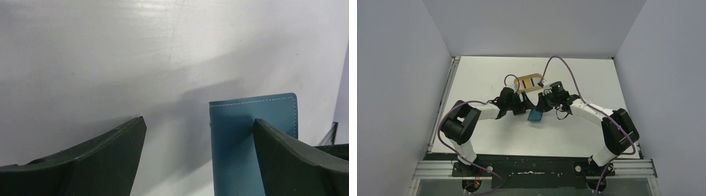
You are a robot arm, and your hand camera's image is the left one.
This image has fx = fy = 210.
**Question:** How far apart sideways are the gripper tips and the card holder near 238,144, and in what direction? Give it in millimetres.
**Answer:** right 28mm

